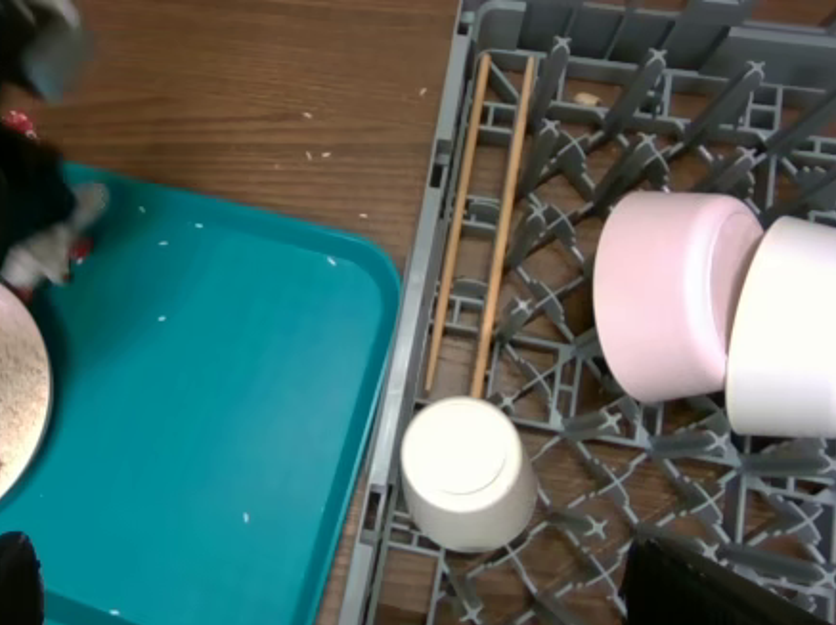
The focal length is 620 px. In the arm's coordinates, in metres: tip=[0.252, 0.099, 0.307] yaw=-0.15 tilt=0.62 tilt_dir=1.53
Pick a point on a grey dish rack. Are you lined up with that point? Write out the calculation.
Grey dish rack: pixel (794, 505)
Going straight down, the gripper lands at: (369, 493)
Error right in the image ≈ 0.245 m
Error up in the image ≈ -0.008 m
Image right, in the arm's axes = (cos(yaw), sin(yaw)) = (cos(-0.15), sin(-0.15)) = (0.989, -0.149)
Image up, in the arm's axes = (-sin(yaw), cos(yaw)) = (0.149, 0.989)
Move = error right * image right + error up * image up = 0.245 * (0.989, -0.149) + (-0.008) * (0.149, 0.989) = (0.241, -0.044) m
Goal = tip + move = (0.252, 0.099) + (0.241, -0.044) = (0.493, 0.055) m
Distance to move = sqrt(0.241^2 + (-0.044)^2) = 0.245 m
Lined up (within 0.02 m)? 0.245 >= 0.02, so no
